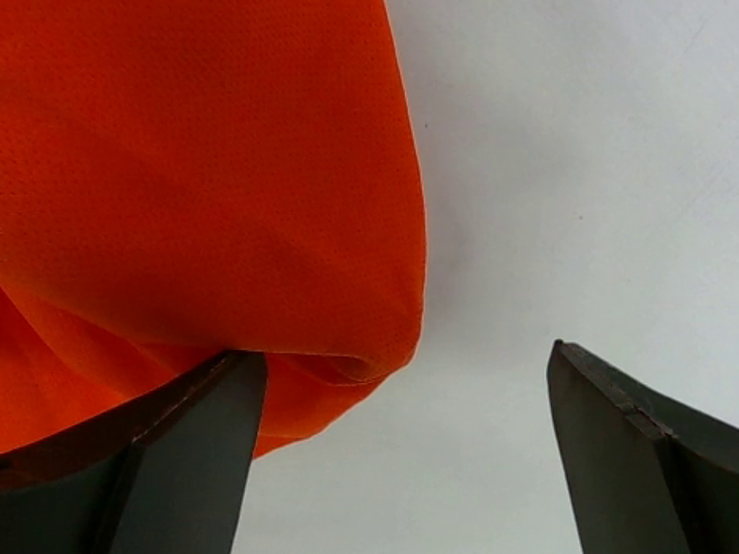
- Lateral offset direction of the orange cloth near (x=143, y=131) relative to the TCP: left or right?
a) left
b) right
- a
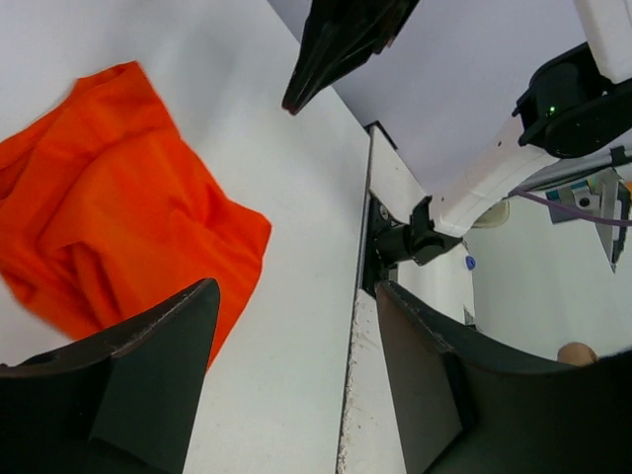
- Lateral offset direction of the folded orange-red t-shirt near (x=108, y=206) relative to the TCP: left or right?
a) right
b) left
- b
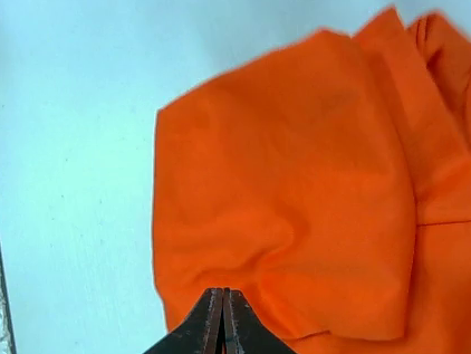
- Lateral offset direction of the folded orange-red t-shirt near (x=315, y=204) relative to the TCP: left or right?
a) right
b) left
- a
